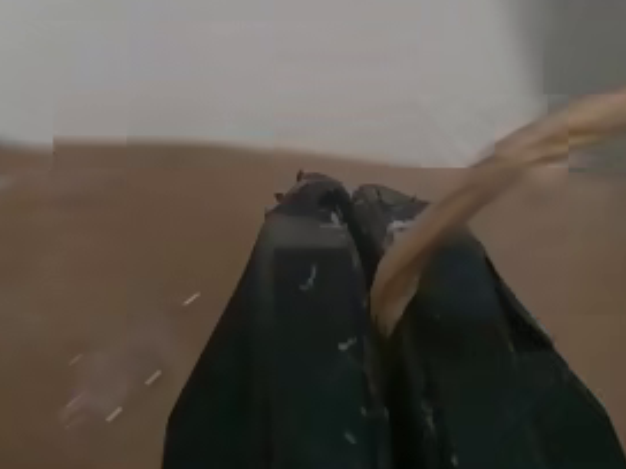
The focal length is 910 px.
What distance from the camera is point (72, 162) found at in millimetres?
251

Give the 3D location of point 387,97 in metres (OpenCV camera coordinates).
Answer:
(0.022, -0.040, 0.259)

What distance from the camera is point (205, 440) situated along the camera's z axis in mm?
64

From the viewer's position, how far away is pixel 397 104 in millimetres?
258

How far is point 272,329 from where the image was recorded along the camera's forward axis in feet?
0.217

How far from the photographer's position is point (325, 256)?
7.4 centimetres

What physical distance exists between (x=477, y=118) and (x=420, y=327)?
19.6 centimetres

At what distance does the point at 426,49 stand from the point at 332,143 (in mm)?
44

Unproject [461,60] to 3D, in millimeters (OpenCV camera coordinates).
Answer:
(44, -51, 264)

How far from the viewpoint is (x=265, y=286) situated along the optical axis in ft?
0.234

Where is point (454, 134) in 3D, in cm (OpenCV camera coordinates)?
(3.9, -2.8, 25.3)

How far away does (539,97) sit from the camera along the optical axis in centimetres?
25.8

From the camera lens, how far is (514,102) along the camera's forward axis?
25.7 cm

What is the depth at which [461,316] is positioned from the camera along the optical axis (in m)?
0.068
